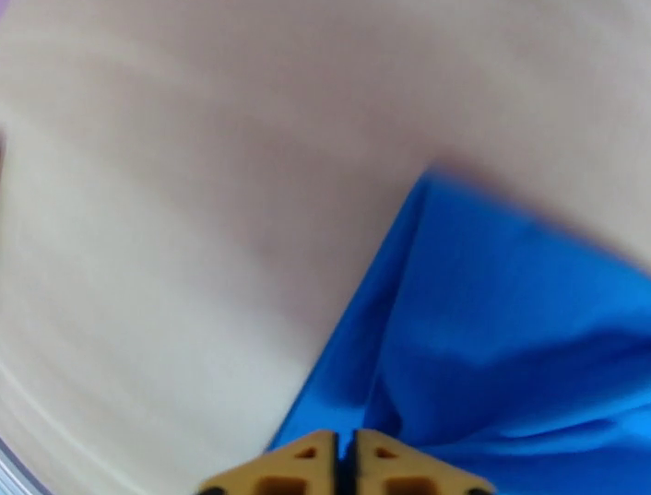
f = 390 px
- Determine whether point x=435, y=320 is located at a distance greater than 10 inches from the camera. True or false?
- False.
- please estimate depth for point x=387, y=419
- Around 12.2 centimetres.
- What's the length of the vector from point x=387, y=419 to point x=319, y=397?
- Around 2.5 centimetres.
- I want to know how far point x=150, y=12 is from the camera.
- Around 12.0 centimetres.
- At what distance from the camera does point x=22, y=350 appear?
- Around 14.9 centimetres.
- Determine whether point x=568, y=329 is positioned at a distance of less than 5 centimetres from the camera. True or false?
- False.
